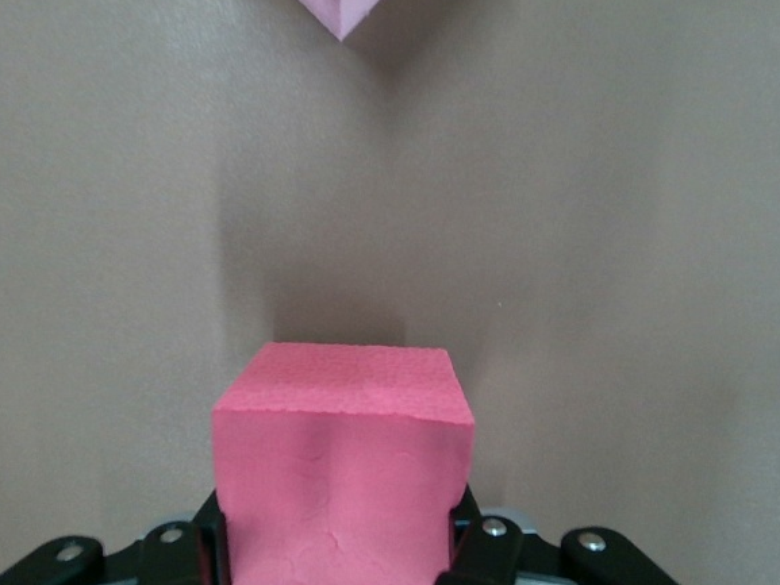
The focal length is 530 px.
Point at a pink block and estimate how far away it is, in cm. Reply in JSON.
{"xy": [342, 442], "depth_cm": 11.5}
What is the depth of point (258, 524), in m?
0.119
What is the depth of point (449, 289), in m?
0.182
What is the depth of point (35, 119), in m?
0.164
